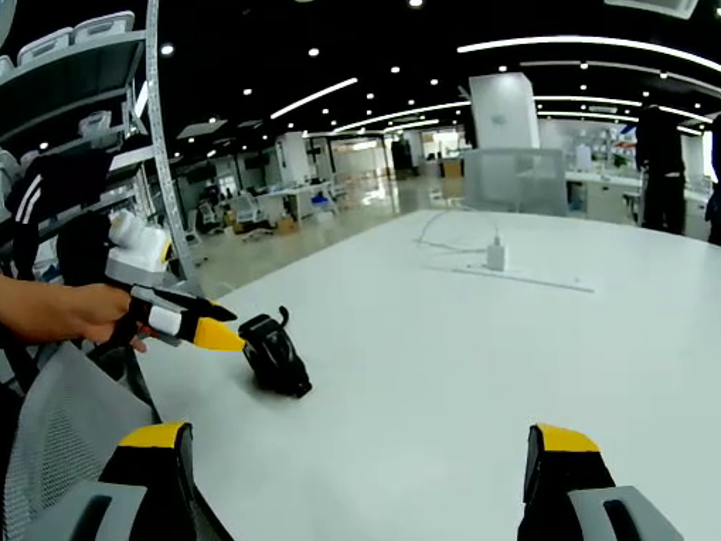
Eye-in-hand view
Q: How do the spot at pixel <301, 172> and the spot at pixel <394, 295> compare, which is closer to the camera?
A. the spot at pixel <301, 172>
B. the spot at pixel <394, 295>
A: B. the spot at pixel <394, 295>
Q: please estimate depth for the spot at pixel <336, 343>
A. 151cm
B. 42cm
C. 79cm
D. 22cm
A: B. 42cm
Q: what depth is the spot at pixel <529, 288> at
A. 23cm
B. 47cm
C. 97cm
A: B. 47cm
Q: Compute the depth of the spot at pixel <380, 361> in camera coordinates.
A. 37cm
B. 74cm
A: A. 37cm
